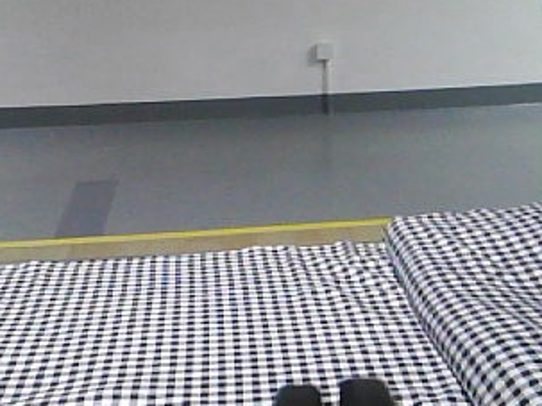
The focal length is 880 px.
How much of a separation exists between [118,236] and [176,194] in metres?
0.509

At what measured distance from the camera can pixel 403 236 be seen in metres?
1.371

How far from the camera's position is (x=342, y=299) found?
1.276 meters

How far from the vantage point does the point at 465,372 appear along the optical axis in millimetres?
1015

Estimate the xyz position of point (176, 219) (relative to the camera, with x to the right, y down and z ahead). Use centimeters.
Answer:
(-33.6, 5.9, 318.8)

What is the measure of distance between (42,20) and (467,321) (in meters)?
3.805

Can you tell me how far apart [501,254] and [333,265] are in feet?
0.922

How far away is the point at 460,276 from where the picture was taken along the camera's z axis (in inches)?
47.39

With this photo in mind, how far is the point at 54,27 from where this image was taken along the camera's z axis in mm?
4487

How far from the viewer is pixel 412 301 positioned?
4.077ft

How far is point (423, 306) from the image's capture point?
1195 millimetres

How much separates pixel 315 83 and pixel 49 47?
134.1cm

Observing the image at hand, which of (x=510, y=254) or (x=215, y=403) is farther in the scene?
(x=510, y=254)

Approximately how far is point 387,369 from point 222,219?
2.120 meters

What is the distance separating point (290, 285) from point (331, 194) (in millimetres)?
2060

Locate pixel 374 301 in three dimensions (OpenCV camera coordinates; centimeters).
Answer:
(15.0, 14.3, 126.8)

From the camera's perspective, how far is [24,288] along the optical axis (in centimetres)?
138.7

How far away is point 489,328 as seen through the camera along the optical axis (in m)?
1.036

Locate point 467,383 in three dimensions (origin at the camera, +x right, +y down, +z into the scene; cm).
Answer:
(22.6, 20.8, 100.3)

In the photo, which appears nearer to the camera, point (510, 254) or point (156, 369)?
point (156, 369)
